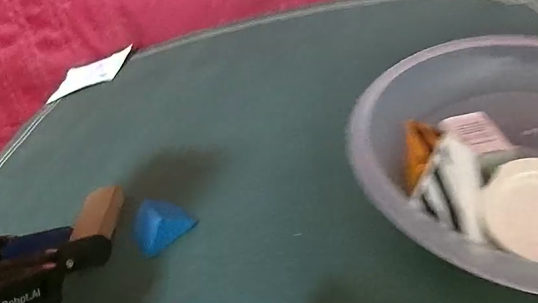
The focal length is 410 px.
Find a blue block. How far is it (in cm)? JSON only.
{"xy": [162, 223], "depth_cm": 23.3}
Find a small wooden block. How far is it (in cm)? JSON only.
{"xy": [100, 211], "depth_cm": 25.7}
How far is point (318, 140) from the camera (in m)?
0.276
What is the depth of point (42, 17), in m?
0.590
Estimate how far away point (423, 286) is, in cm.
17.2
